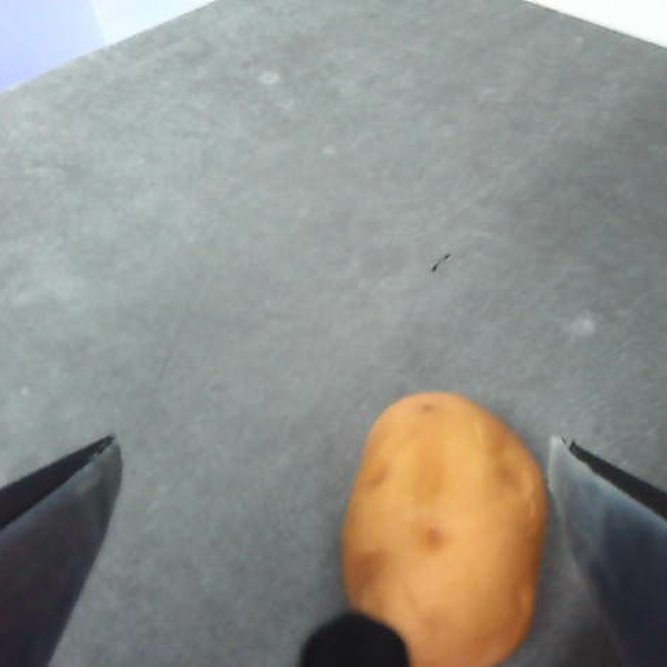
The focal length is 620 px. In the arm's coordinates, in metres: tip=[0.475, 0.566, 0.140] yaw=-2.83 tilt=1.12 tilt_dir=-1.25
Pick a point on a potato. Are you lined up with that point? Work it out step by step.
Potato: at (446, 528)
Where the gripper would land if lowered vertically: (349, 589)
Gap right in the picture ≈ 0.028 m
Gap up in the picture ≈ 0.009 m
Picture right, in the arm's axes = (cos(yaw), sin(yaw)) = (cos(-2.83), sin(-2.83)) = (-0.952, -0.307)
Picture up, in the arm's axes = (-sin(yaw), cos(yaw)) = (0.307, -0.952)
Move = gap right × picture right + gap up × picture up = 0.028 × (-0.952, -0.307) + 0.009 × (0.307, -0.952) = (-0.024, -0.017) m
Target = tip + move = (0.475, 0.566) + (-0.024, -0.017) = (0.451, 0.549) m
Length of the move = √((-0.024)² + (-0.017)²) = 0.029 m
Lined up (within 0.02 m)? 0.029 ≥ 0.02, so no
